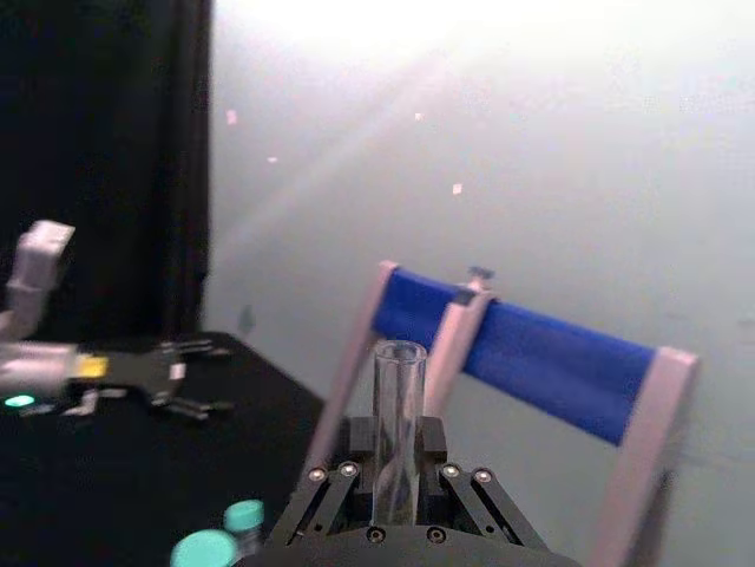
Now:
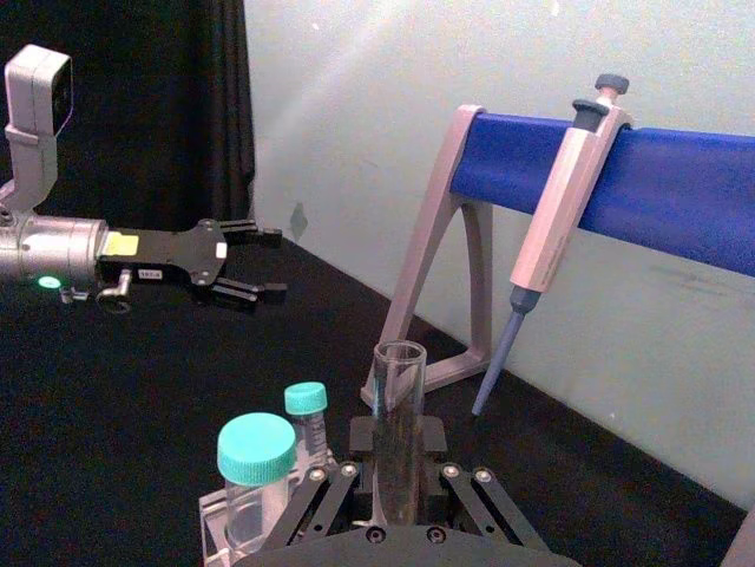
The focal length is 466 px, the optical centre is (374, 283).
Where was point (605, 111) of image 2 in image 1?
[477, 293]
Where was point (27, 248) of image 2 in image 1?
[9, 371]
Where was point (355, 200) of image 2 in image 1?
[299, 311]
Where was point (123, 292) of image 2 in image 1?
[88, 411]
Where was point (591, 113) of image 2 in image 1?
[466, 296]
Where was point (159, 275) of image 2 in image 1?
[120, 394]
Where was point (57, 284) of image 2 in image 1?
[30, 401]
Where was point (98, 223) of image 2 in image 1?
[71, 348]
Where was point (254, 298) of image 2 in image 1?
[204, 416]
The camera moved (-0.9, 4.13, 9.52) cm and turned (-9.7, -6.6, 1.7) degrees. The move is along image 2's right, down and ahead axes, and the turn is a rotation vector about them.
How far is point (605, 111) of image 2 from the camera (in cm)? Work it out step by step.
Match in image 1: (477, 293)
Lens distortion: small
Corrected for the turn = (477, 293) rotated by (9.7, 6.6, -1.7) degrees = (536, 208)
Shift in y = 208 - 111 = 97 px
Pixels from centre = 208 - 283 = -75 px
Depth = (focal length * move down - pixels from centre * move ahead) / shift = (466 * 4.13 - (-75) * 9.52) / 97 = (1924.58 - (-714)) / 97 = 2638.58 / 97 = 27.2 cm
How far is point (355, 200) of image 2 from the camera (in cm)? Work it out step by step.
Match in image 1: (299, 311)
Lens distortion: small
Corrected for the turn = (299, 311) rotated by (9.7, 6.6, -1.7) degrees = (353, 233)
Shift in y = 233 - 200 = 33 px
Pixels from centre = 233 - 283 = -50 px
Depth = (focal length * move down - pixels from centre * move ahead) / shift = (466 * 4.13 - (-50) * 9.52) / 33 = (1924.58 - (-476)) / 33 = 2400.58 / 33 = 72.7 cm
